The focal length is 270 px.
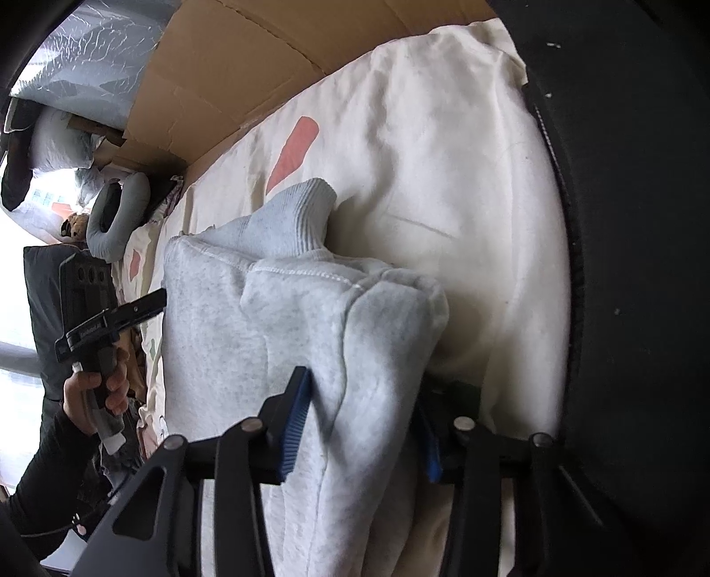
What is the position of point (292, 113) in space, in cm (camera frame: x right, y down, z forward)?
(-6.6, -19.6, 22.9)

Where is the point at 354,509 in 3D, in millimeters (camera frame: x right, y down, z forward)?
(0, 73, 76)

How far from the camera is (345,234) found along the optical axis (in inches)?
6.06

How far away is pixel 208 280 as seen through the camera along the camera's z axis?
16.2cm

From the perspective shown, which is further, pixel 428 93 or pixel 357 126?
pixel 357 126

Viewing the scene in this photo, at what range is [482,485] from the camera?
1.91 inches

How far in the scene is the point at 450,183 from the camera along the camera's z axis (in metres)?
0.120

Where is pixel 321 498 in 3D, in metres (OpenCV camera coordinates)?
(-0.014, 0.078, 0.088)

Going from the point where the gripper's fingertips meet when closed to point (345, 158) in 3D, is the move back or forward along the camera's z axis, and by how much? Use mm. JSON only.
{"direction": "forward", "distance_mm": 37}

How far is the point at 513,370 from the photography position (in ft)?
0.292

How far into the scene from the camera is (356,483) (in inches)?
3.03

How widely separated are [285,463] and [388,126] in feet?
0.598

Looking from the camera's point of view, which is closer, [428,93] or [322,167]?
[428,93]

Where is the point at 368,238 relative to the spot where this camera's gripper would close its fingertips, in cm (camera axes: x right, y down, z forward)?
(0.6, -7.1, 1.5)

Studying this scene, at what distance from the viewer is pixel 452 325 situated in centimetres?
11.1

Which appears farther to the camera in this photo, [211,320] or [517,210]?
[211,320]

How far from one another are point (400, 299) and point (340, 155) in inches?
5.40

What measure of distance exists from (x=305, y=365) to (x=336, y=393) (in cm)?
2.1

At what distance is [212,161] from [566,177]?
55.1cm

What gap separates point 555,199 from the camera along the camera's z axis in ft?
0.257

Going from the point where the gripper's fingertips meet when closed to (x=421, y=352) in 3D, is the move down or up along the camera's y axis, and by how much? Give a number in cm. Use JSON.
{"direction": "up", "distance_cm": 2.1}

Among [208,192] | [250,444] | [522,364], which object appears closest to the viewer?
[250,444]

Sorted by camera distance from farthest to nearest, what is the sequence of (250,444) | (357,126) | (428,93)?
(357,126) > (428,93) > (250,444)

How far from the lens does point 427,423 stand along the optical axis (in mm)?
76

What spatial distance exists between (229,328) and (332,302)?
0.301 feet

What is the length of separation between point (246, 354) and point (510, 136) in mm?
177

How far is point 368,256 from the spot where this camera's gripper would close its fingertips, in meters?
0.062
